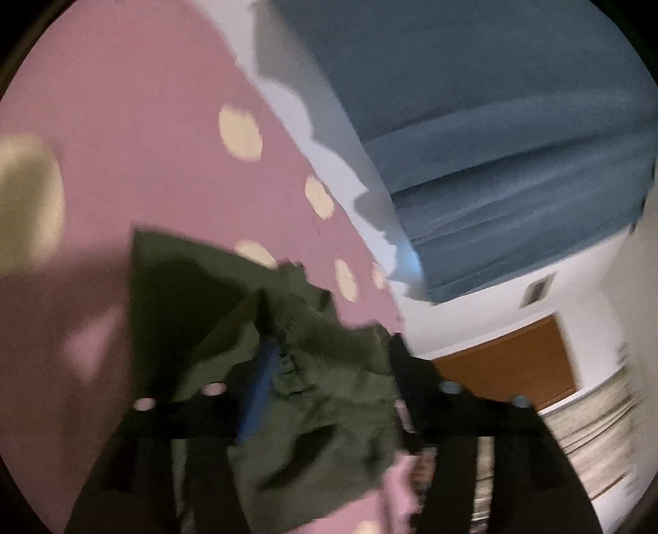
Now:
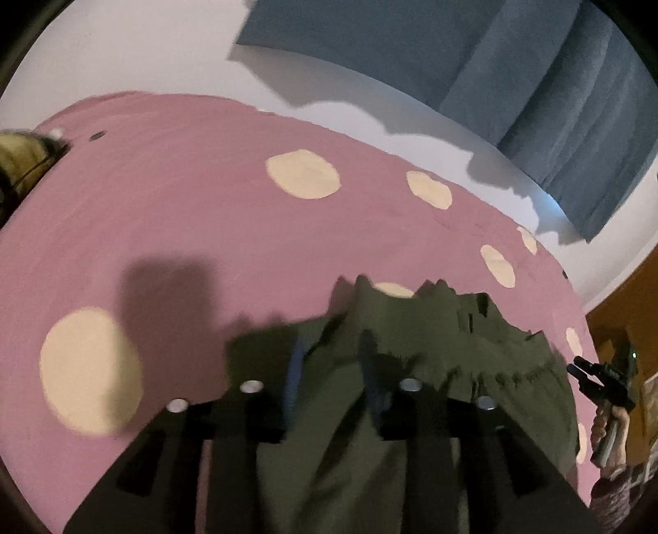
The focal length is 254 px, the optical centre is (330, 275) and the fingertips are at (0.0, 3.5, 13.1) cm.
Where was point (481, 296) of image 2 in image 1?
[325, 293]
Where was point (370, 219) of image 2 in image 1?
[267, 193]
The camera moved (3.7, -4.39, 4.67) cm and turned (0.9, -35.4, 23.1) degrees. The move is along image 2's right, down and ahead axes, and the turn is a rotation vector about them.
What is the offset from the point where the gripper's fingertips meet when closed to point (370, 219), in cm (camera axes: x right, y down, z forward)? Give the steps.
Same point in image 1: (267, 193)
Lens distortion: too large to triangulate
Depth by eye ~ 31.1 cm
Right of the camera ~ 5.0 cm
Down from the camera ~ -7.1 cm
Offset = (right, down, depth) - fingertips = (5.0, -7.1, 31.1) - (0.0, 3.5, 13.1) = (5.0, -10.6, 18.0) cm
Would the fingertips close on that exact spot? no
